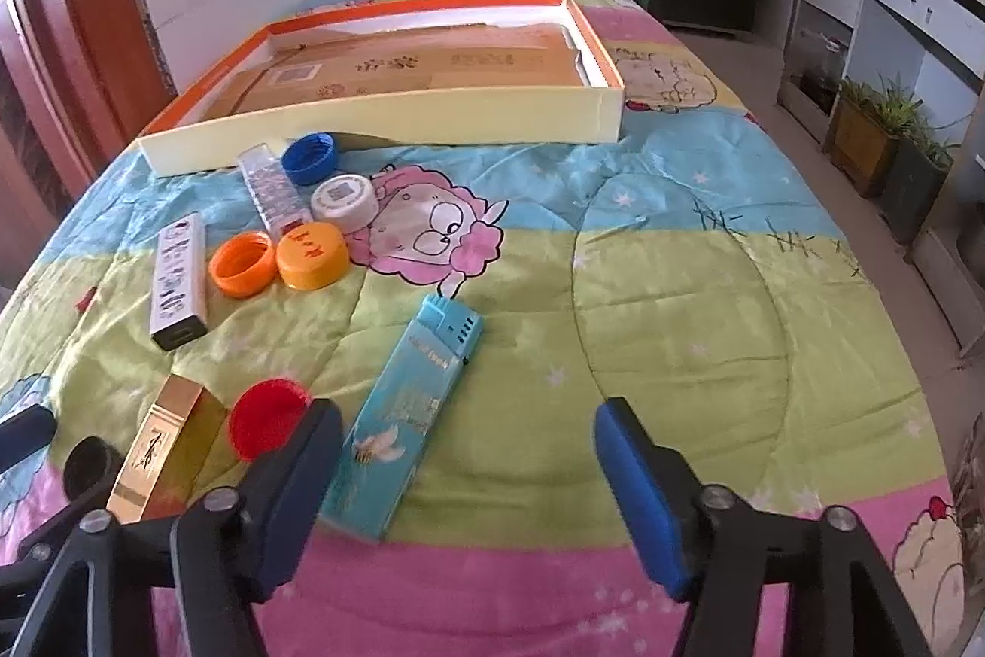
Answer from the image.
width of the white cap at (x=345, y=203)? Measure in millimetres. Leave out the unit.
29
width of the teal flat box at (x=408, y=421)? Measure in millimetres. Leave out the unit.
21
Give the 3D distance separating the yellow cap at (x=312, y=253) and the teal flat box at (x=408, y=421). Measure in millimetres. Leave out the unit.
83
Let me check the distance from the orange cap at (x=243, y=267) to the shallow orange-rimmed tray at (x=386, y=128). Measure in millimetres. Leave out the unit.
105
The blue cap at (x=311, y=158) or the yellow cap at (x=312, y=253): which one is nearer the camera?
yellow cap
